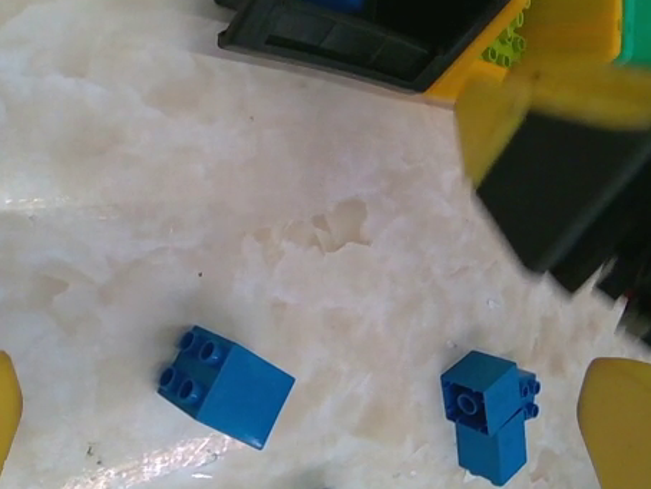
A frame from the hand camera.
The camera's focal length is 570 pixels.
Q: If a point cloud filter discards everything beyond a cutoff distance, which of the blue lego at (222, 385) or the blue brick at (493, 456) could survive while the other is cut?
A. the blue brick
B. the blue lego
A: B
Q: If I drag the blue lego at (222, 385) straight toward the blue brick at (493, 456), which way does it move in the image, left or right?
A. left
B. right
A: B
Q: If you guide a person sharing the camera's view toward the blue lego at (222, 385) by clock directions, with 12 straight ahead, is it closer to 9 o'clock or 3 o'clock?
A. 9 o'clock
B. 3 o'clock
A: A
